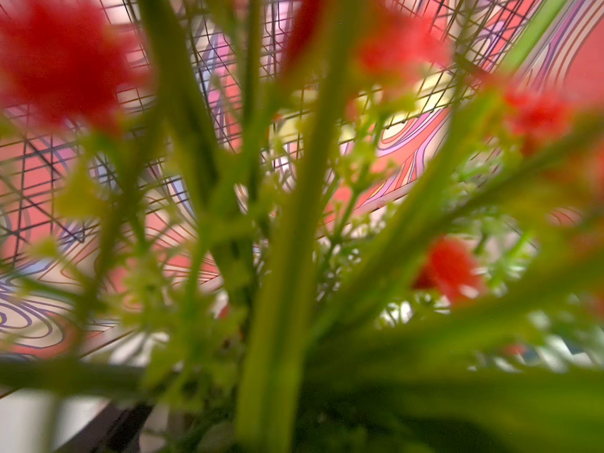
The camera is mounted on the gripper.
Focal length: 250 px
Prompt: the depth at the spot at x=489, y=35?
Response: 433 millimeters

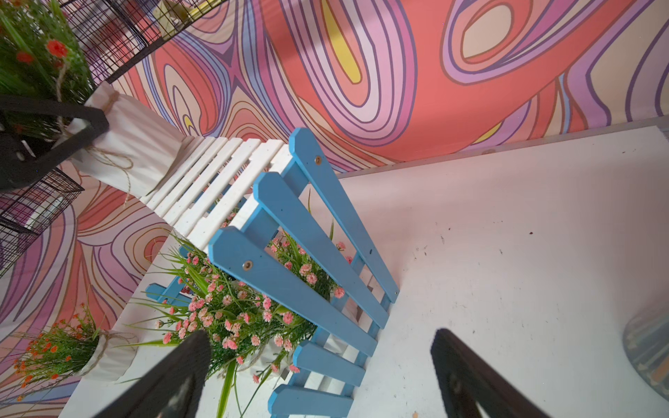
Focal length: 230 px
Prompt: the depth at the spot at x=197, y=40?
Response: 449 millimeters

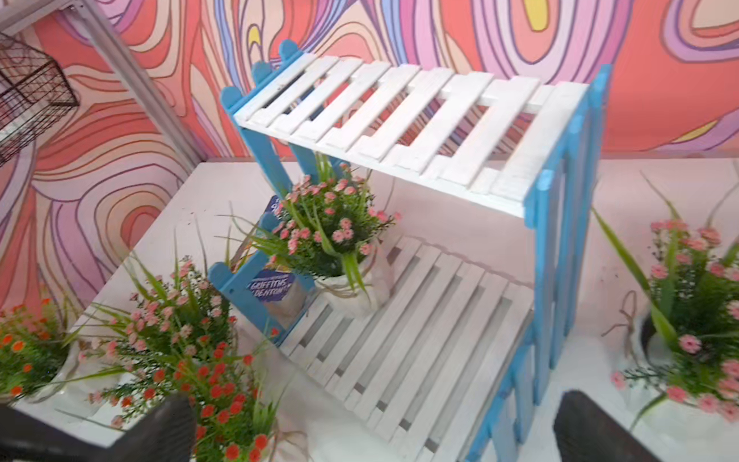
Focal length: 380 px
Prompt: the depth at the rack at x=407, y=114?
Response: 274 millimeters

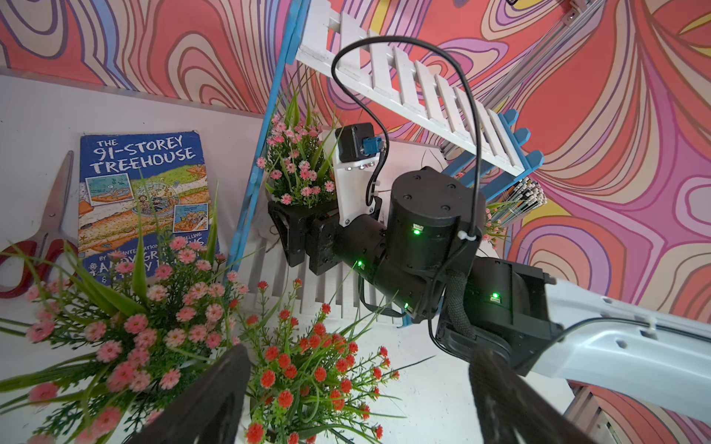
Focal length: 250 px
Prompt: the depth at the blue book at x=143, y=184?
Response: 319 millimeters

